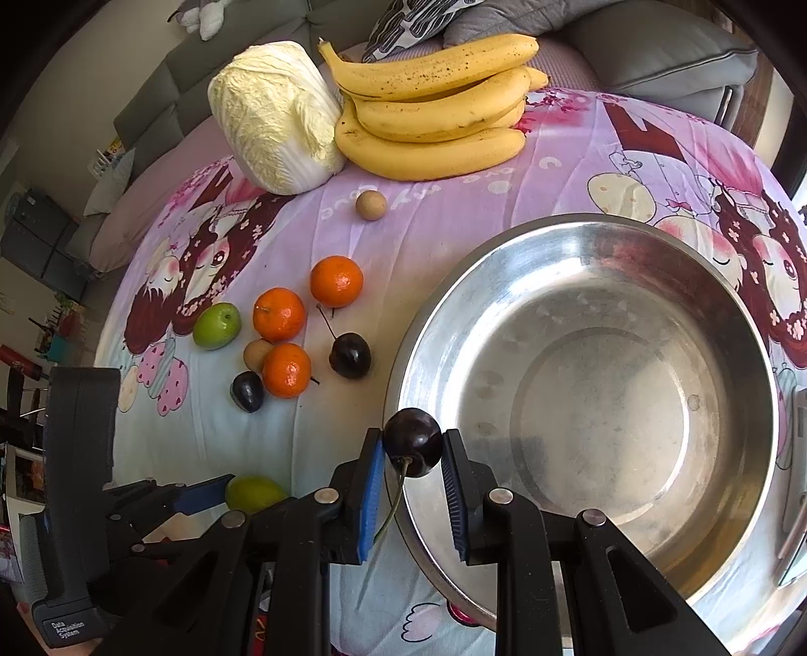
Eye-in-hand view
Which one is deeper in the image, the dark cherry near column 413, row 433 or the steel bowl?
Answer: the steel bowl
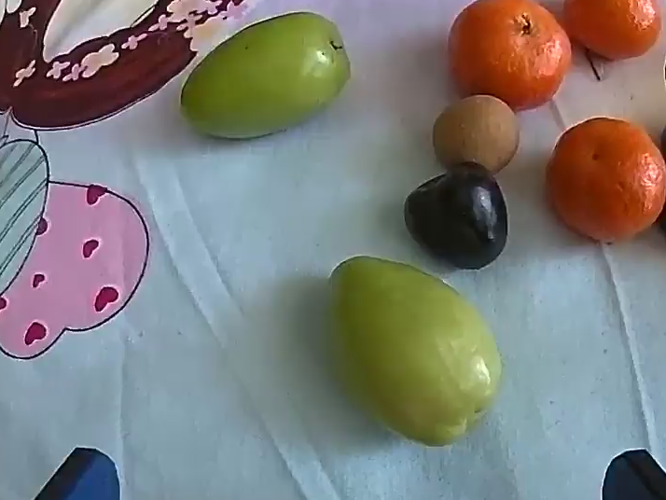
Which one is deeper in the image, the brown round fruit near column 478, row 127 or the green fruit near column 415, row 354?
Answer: the brown round fruit
